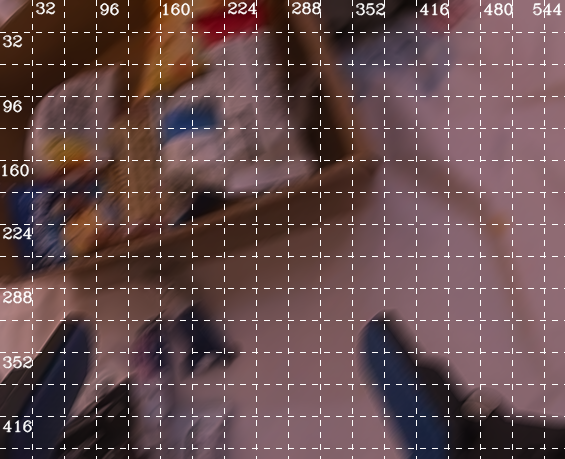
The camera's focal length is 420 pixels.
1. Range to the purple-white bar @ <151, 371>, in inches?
9.5 inches
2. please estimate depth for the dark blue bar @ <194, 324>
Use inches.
9.6 inches
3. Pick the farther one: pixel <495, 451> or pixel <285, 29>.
pixel <285, 29>
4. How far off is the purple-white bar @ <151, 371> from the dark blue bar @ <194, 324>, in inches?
1.7 inches
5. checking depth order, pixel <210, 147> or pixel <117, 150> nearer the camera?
pixel <210, 147>
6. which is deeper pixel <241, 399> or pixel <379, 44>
pixel <379, 44>
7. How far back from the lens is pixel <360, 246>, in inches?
9.1 inches
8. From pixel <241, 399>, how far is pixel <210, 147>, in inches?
5.7 inches
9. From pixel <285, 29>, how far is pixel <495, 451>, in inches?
10.1 inches
